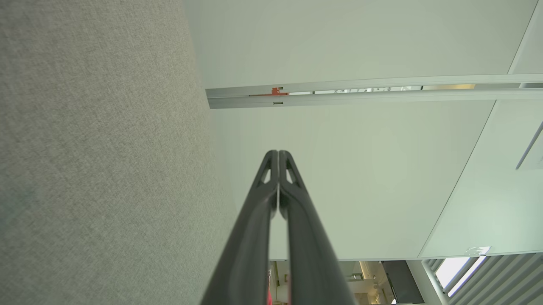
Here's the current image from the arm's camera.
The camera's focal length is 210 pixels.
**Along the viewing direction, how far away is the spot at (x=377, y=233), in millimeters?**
999

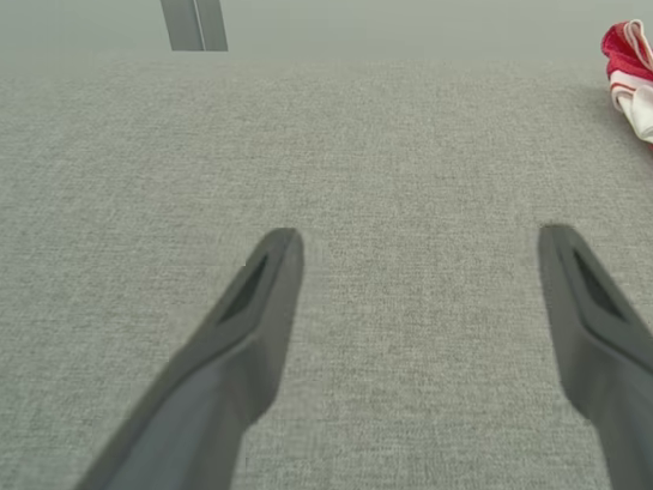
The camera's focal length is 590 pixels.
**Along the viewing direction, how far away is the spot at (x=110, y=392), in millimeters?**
212

